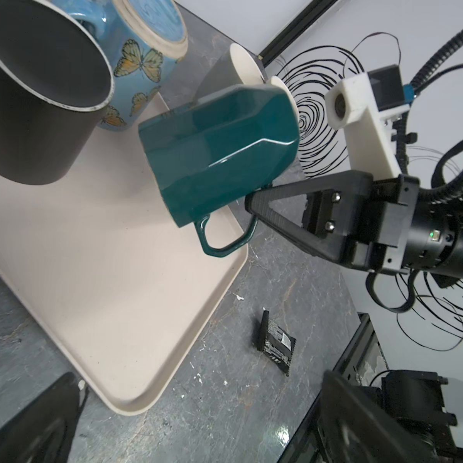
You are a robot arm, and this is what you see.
Q: Between the dark teal mug at <221, 145> and the matte black cylindrical mug at <41, 82>, which sits closer to the robot's fingertips?
A: The dark teal mug.
Q: In the photo, does the glazed blue mug at <139, 29> lie right or left of the matte black cylindrical mug at <41, 82>?
A: Right.
Q: Compared to the beige tray at <113, 277>, does the dark teal mug at <221, 145> lie to the left or the right in this wrist-camera image?
A: Right.
Q: which direction in depth does the matte black cylindrical mug at <41, 82> travel to get to the beige tray at <113, 277>: farther from the camera or closer to it?
A: Farther.
